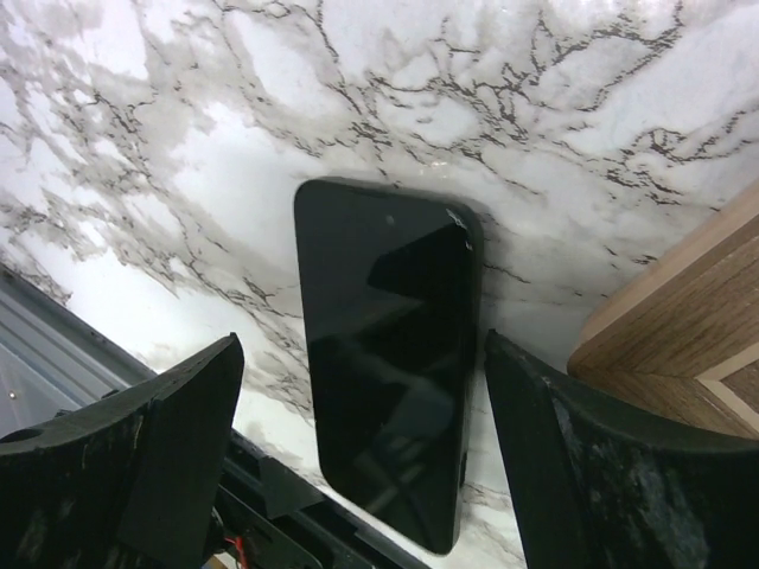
> Measured only along the gripper's pointing direction, how far away from the fingertips is the black phone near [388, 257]? In meters, please.
0.021
> How big is the sideways gap from the hand to the black phone, and which way? In meters, please.
right 0.008
